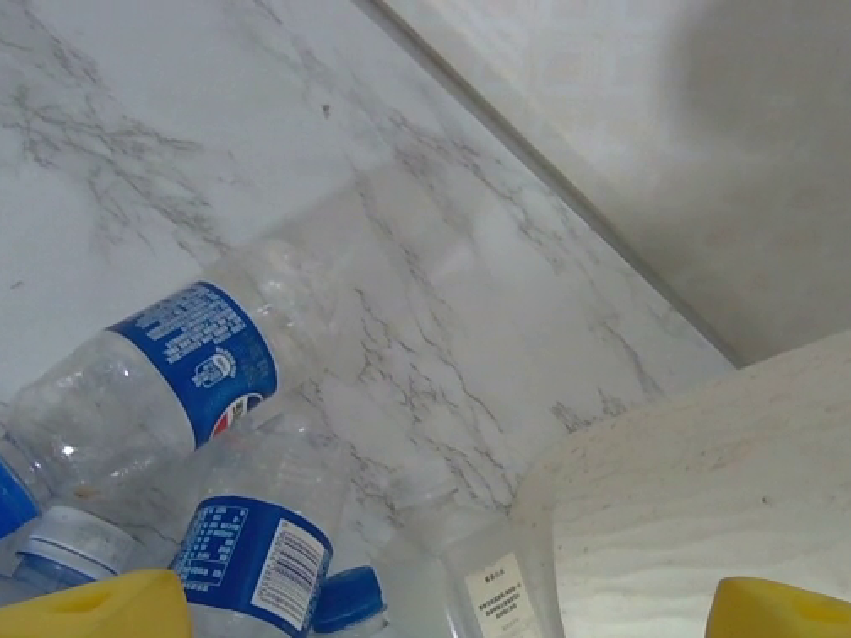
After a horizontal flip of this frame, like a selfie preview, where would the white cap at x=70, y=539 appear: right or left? Right.
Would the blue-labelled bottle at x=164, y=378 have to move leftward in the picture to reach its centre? No.
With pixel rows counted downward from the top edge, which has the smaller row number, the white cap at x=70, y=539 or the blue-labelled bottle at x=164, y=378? The blue-labelled bottle.
